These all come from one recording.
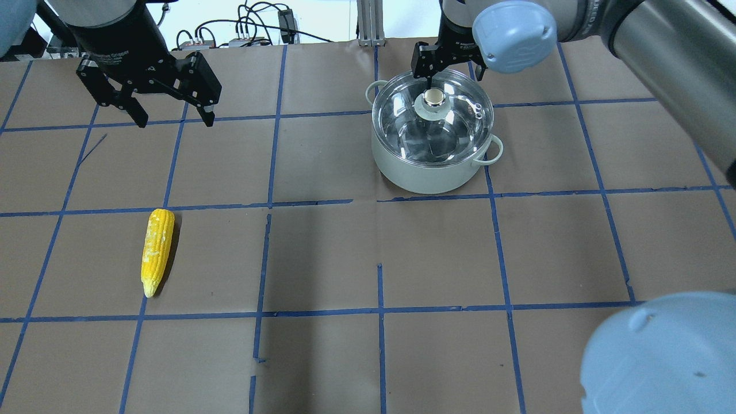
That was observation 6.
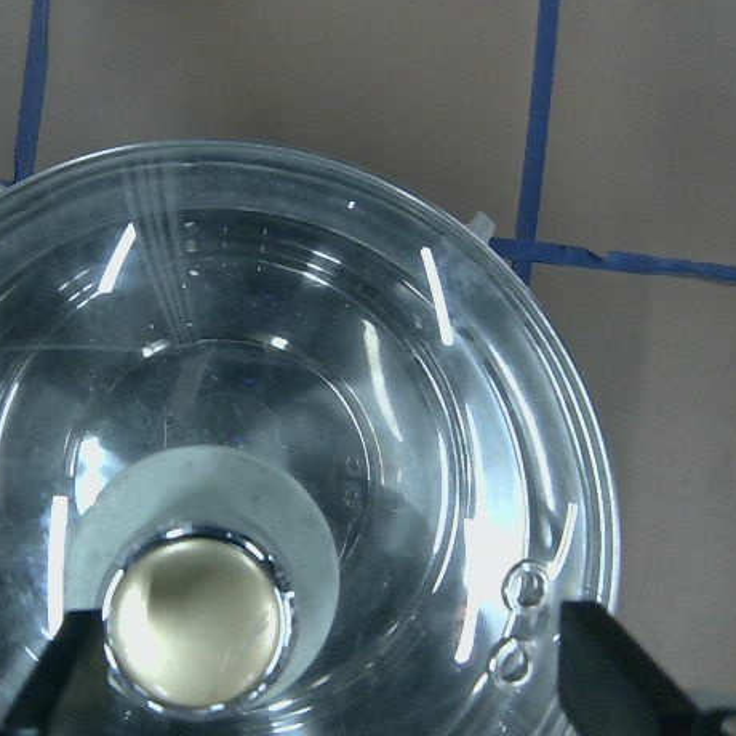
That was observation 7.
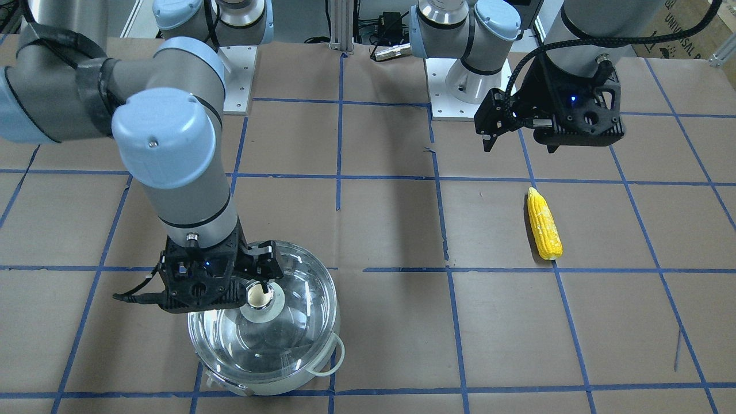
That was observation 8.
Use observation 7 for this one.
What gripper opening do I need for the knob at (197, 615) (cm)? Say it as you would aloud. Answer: four centimetres
